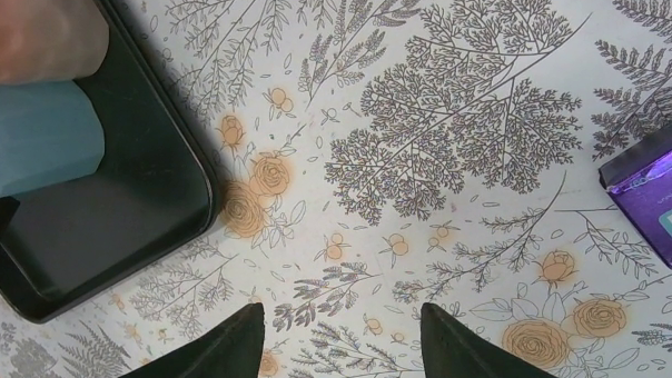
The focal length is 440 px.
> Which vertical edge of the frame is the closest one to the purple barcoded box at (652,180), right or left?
right
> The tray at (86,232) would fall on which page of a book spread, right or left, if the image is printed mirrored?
right
